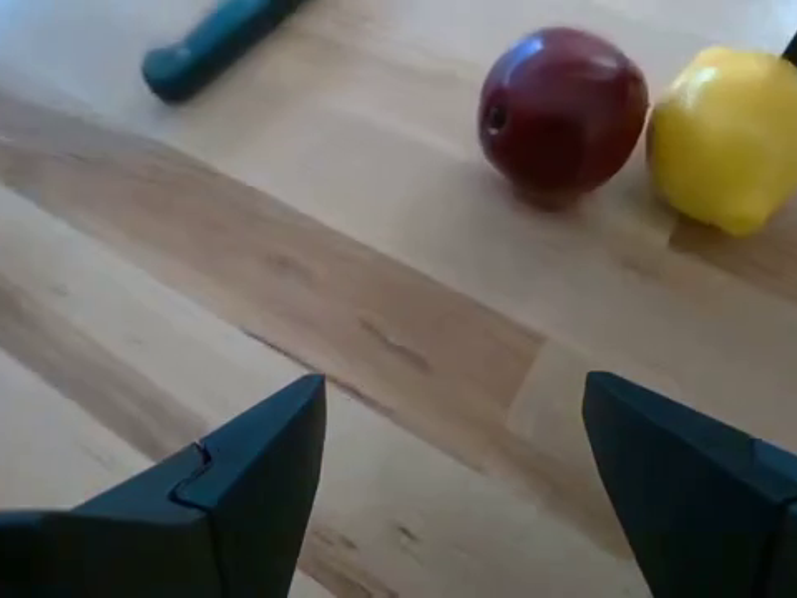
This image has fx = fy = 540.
In standard image coordinates, is the x value of the yellow lemon @ <733, 127> greater than half the image width?
Answer:
Yes
A vertical partition drawn in the image halfway between the red fruit @ <563, 93> and the yellow lemon @ <733, 127> splits the picture in two. Which part holds the red fruit @ <563, 93>: right or left?
Answer:
Left
